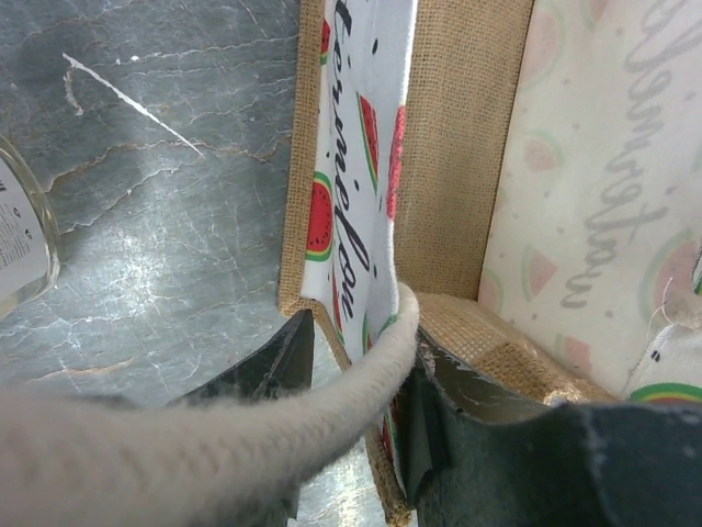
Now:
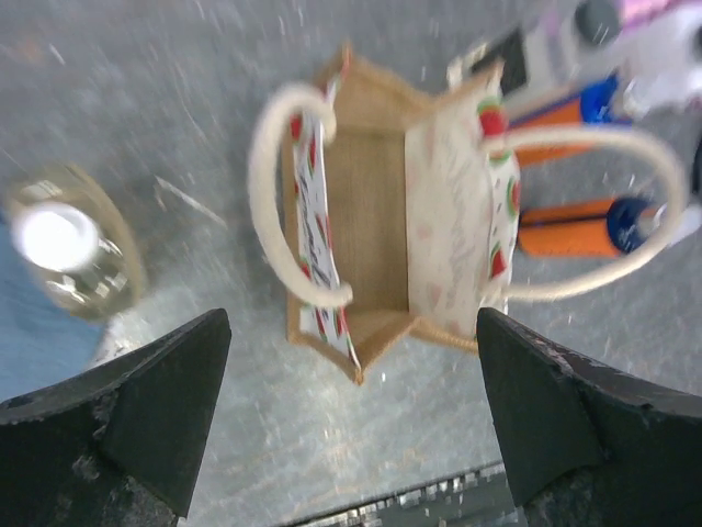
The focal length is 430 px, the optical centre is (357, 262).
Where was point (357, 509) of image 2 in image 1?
out of view
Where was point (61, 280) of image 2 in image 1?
out of view
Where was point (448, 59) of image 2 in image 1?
out of view
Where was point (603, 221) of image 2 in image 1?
out of view
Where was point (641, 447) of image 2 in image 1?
on the gripper
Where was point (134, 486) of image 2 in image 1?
on the gripper
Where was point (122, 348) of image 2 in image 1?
[24, 359]
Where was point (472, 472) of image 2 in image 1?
hidden
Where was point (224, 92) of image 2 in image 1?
out of view
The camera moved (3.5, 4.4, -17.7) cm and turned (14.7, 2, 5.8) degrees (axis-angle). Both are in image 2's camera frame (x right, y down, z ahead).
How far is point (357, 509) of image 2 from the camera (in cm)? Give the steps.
In image 1: out of view, so can't triangulate
Estimated depth ≈ 43.5 cm
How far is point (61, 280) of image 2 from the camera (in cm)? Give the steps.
In image 1: out of view, so can't triangulate
Estimated depth ≈ 20.8 cm
